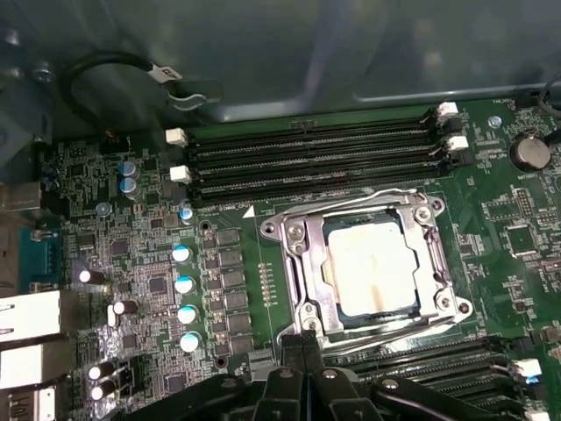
Between the spot at [55, 309] and the cpu cover near [294, 254], the lens is nearest to the spot at [55, 309].
From the spot at [196, 148] to the green motherboard near [517, 228] it is 183 mm.
A straight line from the spot at [102, 205] to the cpu cover near [294, 254] would be 100 mm long.
The camera depth at the spot at [196, 148] is 181 mm.
From the viewpoint of this photo, the green motherboard near [517, 228] is 195 mm away.
The spot at [453, 105] and the spot at [55, 309] are 214 mm apart.
